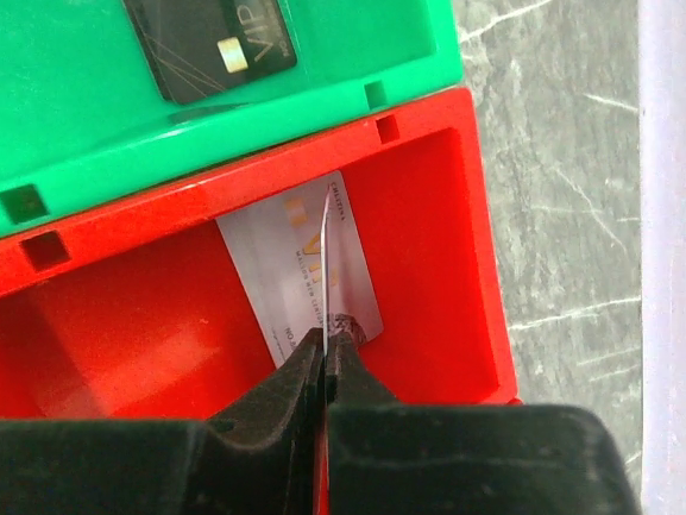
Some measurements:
Q1. If the gripper's shell got scuffed by the black credit card at <211, 45>, which side, left or right in the camera's view, would the scuff most likely be on?
A1. left

Q2. From the camera's view, to which side is the gripper displaced from the black credit card at <211, 45>, right or left?
A2. right

Q3. After spinning the image half a turn, is the red bin at <114, 322> on the left-hand side?
A3. no

